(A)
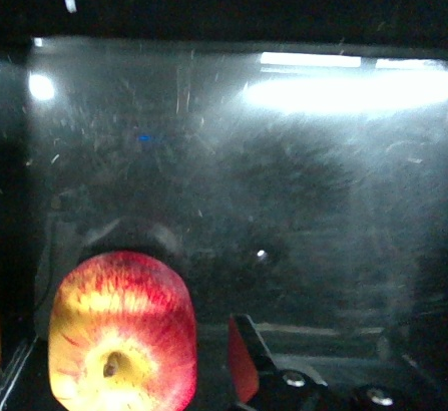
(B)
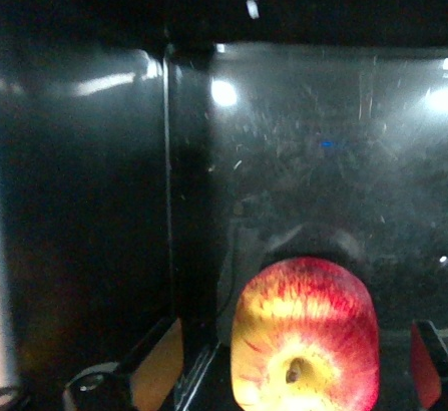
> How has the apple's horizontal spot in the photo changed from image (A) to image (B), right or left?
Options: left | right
right
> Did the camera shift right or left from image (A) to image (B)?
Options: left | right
left
